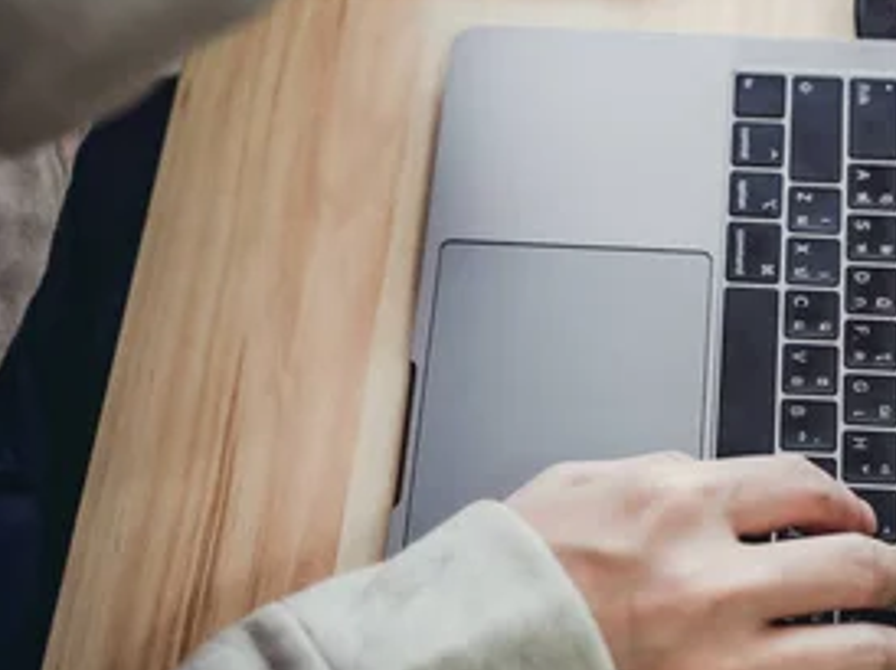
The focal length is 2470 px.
Estimate the camera's range to the spacebar key at pixel <747, 370>. A rough figure will do. Reply in plain English.
Answer: Looks like 802 mm.
